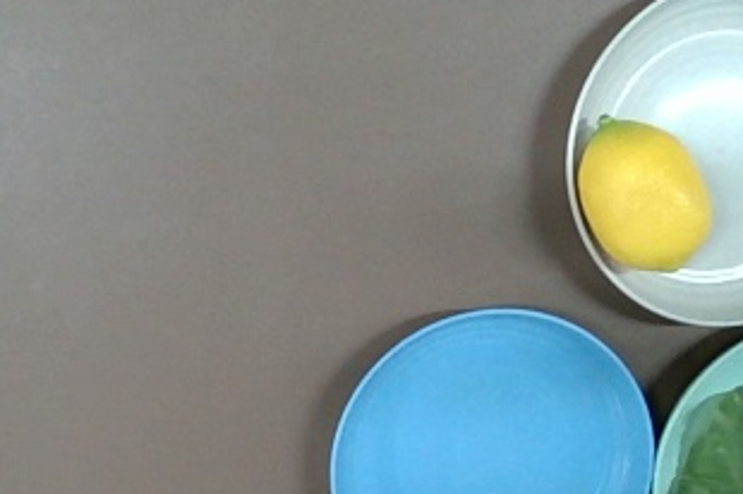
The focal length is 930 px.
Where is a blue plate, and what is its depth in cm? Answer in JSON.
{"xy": [492, 456], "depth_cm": 57.4}
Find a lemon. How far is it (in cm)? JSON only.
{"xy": [645, 202], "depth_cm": 48.8}
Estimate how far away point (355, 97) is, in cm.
53.3
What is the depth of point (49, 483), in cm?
57.9
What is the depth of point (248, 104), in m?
0.532
